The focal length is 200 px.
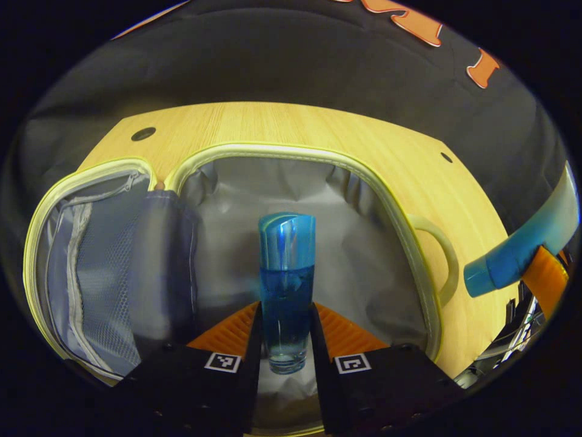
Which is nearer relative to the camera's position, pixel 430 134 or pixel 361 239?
pixel 361 239

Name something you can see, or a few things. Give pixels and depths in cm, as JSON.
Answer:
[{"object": "blue bottle", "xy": [286, 286], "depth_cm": 11.7}, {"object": "open suitcase", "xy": [240, 150], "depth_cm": 21.7}]

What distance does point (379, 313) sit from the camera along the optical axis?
17.8 cm

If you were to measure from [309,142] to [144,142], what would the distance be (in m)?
0.381

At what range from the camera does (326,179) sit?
25.4cm

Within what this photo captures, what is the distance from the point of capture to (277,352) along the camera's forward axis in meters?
0.115

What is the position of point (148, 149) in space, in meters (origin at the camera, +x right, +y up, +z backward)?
(-0.305, 0.171, -0.311)

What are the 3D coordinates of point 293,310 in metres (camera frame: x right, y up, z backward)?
(0.002, -0.070, -0.118)

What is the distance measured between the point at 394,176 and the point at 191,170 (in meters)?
0.387

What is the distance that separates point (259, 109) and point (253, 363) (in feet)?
1.816

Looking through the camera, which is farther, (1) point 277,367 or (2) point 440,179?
(2) point 440,179

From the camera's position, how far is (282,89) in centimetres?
39.6

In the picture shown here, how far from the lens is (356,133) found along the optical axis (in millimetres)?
439

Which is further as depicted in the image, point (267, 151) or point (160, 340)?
point (267, 151)

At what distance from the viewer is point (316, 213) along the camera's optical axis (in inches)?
10.22

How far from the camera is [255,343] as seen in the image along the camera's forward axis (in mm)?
84

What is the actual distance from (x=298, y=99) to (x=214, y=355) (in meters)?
0.580

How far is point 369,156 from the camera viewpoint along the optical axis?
39.5cm
